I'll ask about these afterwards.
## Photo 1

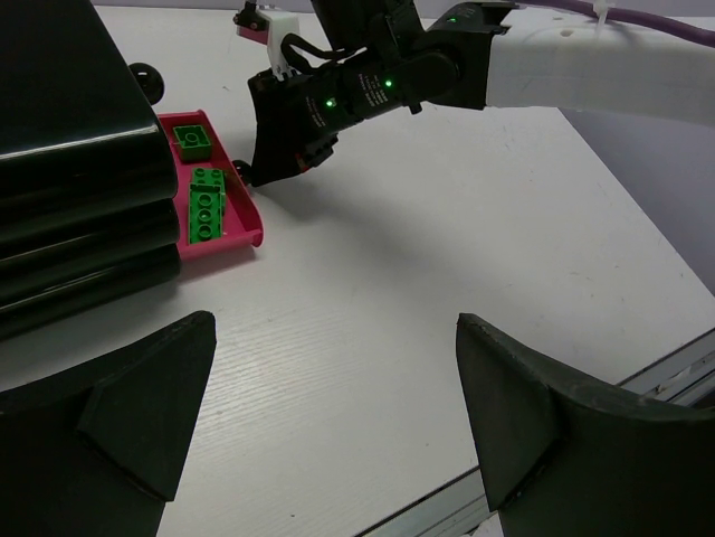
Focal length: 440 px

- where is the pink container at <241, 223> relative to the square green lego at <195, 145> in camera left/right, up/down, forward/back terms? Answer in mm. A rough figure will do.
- right 56 mm, down 88 mm, back 14 mm
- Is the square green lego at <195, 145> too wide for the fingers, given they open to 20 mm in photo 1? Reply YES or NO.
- YES
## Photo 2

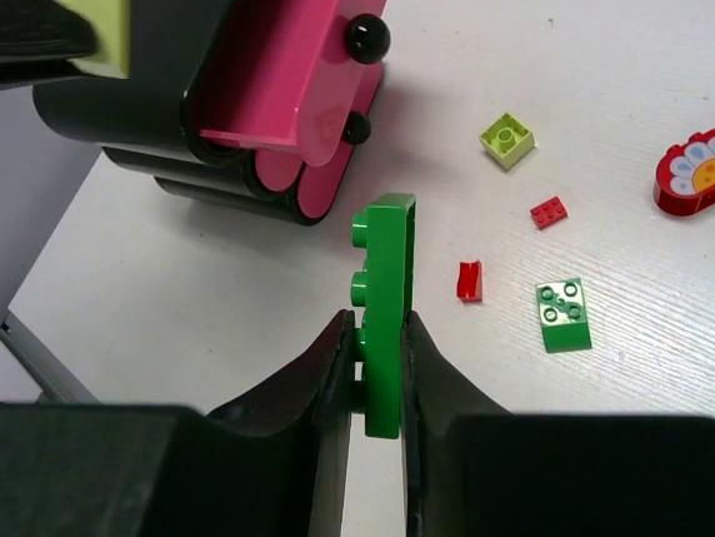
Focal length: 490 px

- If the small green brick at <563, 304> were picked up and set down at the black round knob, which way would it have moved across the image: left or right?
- left
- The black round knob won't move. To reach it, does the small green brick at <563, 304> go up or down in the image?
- up
